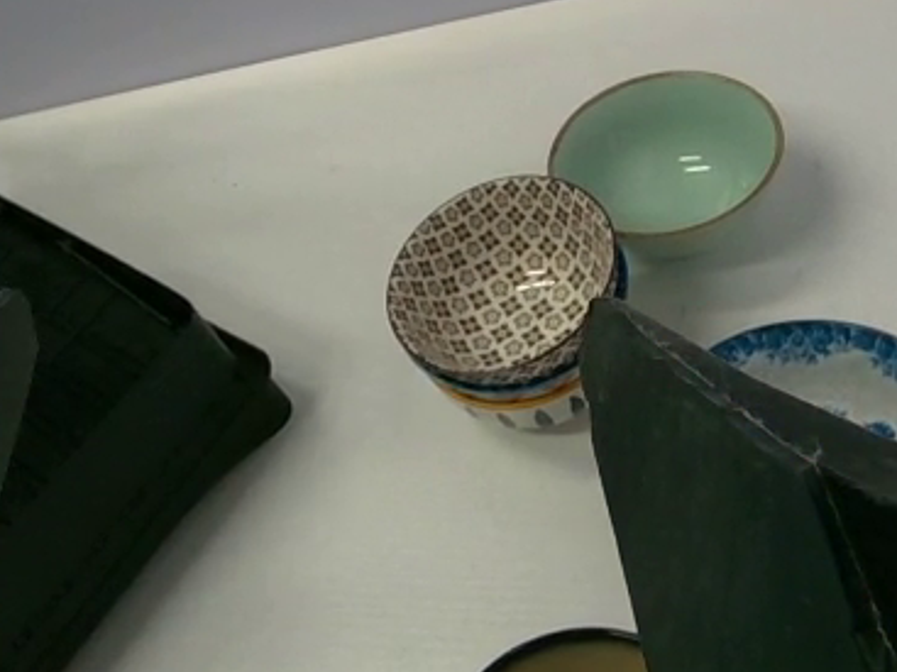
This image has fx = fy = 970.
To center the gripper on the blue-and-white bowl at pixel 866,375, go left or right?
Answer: Right.
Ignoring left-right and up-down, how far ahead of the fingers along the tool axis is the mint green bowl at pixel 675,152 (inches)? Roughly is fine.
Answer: Approx. 11 inches.
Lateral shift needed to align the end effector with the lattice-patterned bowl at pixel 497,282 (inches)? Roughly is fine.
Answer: 3 inches right.
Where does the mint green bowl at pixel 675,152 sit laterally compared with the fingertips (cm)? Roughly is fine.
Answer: 19 centimetres right.
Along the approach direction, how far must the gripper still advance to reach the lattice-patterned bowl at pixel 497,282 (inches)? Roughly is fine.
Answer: Approx. 8 inches.
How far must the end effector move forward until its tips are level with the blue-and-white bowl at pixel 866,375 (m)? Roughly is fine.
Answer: Approx. 0.11 metres.
